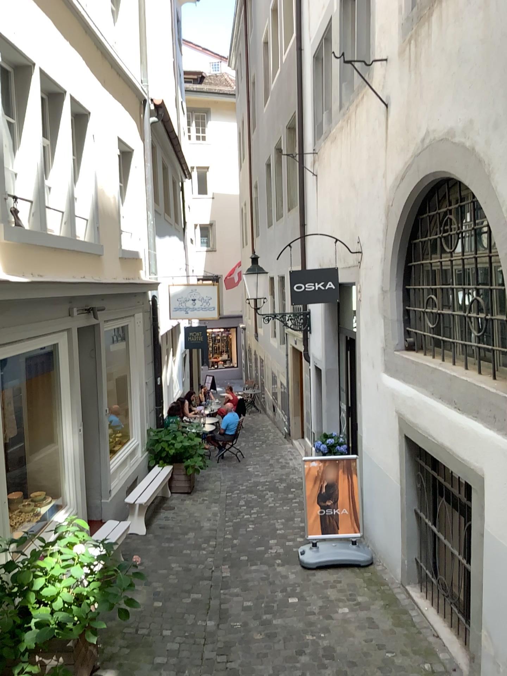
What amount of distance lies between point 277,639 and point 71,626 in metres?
1.68

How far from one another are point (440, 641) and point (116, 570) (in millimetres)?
2624

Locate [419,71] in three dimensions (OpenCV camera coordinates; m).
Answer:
(1.25, -1.99, 4.26)

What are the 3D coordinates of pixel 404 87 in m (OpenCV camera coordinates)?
(1.22, -2.03, 4.61)

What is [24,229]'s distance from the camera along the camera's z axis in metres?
4.87

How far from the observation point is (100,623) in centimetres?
399

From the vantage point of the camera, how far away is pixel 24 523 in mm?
4785

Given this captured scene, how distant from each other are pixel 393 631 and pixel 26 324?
13.3 ft

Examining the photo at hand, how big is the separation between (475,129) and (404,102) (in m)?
1.35

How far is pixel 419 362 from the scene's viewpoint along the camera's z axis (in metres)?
4.84

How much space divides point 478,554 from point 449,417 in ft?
3.12

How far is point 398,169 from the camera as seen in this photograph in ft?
15.5

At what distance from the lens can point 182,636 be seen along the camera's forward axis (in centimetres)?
464

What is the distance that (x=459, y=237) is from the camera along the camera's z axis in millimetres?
4207

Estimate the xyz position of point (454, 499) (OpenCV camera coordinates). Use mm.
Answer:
(1494, 1221, 4230)

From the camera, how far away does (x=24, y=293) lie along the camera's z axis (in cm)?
453

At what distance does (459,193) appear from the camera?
4.19 metres
